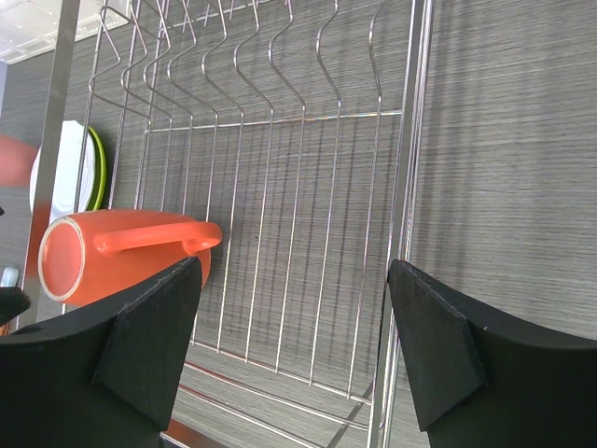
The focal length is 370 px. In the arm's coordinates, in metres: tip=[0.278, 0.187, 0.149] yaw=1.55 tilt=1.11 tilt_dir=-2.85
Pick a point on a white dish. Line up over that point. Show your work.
White dish: pixel (68, 178)
Going straight down, the gripper lands at: (392, 272)
Offset right in the picture: about -0.412 m
Offset up in the picture: about 0.118 m
Picture right, in the arm's axes = (cos(yaw), sin(yaw)) = (cos(1.55), sin(1.55)) = (0.021, 1.000)
Picture up, in the arm's axes = (-sin(yaw), cos(yaw)) = (-1.000, 0.021)
Move = offset right * picture right + offset up * picture up = -0.412 * (0.021, 1.000) + 0.118 * (-1.000, 0.021) = (-0.127, -0.410) m
Target = tip + move = (0.278, 0.187) + (-0.127, -0.410) = (0.151, -0.223) m
Length of the move = sqrt((-0.127)^2 + (-0.410)^2) = 0.429 m
Lined up before moving (within 0.02 m)? 0.429 >= 0.02, so no
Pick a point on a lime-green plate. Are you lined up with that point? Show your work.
Lime-green plate: pixel (98, 168)
Going straight down, the gripper lands at: (392, 272)
Offset right in the picture: about -0.336 m
Offset up in the picture: about 0.119 m
Picture right, in the arm's axes = (cos(yaw), sin(yaw)) = (cos(1.55), sin(1.55)) = (0.021, 1.000)
Picture up, in the arm's axes = (-sin(yaw), cos(yaw)) = (-1.000, 0.021)
Move = offset right * picture right + offset up * picture up = -0.336 * (0.021, 1.000) + 0.119 * (-1.000, 0.021) = (-0.126, -0.334) m
Target = tip + move = (0.278, 0.187) + (-0.126, -0.334) = (0.152, -0.147) m
Length of the move = sqrt((-0.126)^2 + (-0.334)^2) = 0.357 m
Lined up (within 0.02 m)? 0.357 >= 0.02, so no
